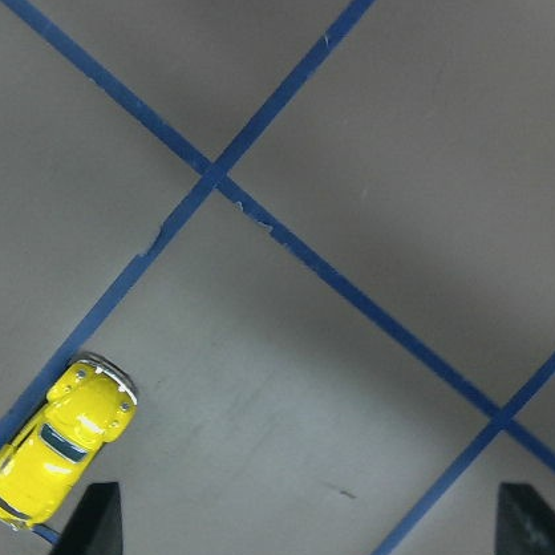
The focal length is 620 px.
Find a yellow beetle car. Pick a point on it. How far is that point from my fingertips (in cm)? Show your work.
Where the fingertips would meet: at (304, 498), depth ≈ 16.0 cm
Yellow beetle car: at (86, 410), depth ≈ 35.1 cm
Forward = object depth - fingertip depth = 35.1 - 16.0 = 19.1 cm
Right of the fingertips ≈ -10.9 cm
Down from the fingertips ≈ 1.9 cm
Straight-line distance = √(forward² + right² + down²) = √(19.1² + (-10.9)² + 1.9²) = 22.1 cm
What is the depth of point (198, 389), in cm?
38.5
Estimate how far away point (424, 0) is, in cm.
35.5
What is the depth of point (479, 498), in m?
0.410
